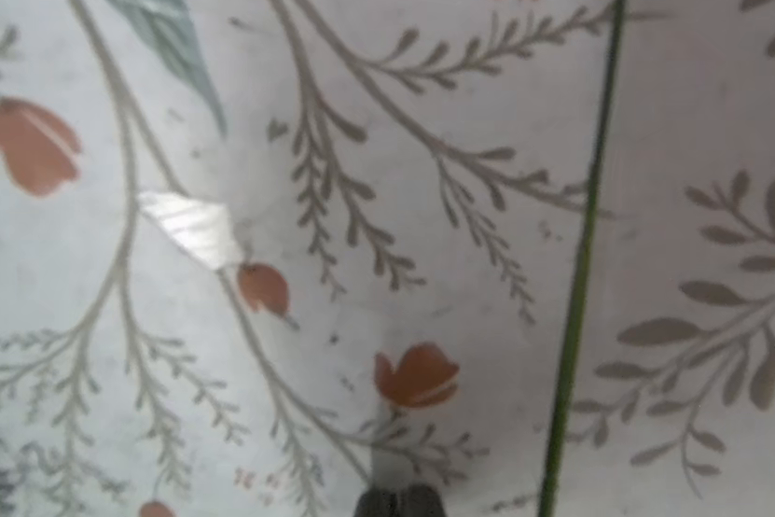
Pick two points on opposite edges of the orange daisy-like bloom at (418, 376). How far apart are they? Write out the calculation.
Actual size ≈ 1.2 cm
Endpoints: (376, 387), (457, 366)
Apparent size = √((457 - 376)² + (387 - 366)²) = 84 px
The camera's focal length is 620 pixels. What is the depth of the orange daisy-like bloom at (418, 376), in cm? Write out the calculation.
Distance from the camera = focal length × actual size / apparent size = 620 × 1.2 / 84 = 8.9 cm
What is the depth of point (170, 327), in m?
0.088
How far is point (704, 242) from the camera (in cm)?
8.4
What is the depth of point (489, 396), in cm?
9.3
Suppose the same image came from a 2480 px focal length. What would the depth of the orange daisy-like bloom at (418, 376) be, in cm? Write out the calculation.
Distance from the camera = focal length × actual size / apparent size = 2480 × 1.2 / 84 = 35.4 cm
